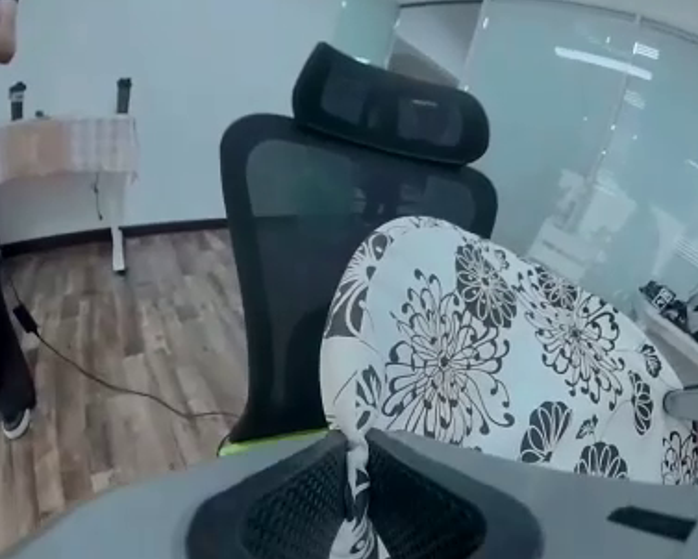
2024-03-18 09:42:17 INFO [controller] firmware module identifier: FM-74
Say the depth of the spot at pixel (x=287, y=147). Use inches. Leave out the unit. 14.5
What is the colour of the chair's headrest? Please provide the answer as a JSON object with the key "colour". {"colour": "black"}
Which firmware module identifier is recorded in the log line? The recorded firmware module identifier is FM-74.
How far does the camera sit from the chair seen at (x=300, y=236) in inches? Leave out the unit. 15.5
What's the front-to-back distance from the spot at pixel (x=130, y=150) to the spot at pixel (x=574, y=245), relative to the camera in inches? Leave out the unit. 7.9
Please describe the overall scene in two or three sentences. The scene is an indoor room with a wood-patterned floor, a pale wall and glass panels on the right. A black mesh office chair stands behind floral-patterned fabric in the foreground, while a table with a checked cloth is visible on the left. Part of a person can be seen at the left edge, and a cable runs across the floor.
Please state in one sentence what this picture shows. The picture shows a piece of white fabric with a dark floral pattern, gathered at the gripper in the foreground, with a black mesh office chair behind it.
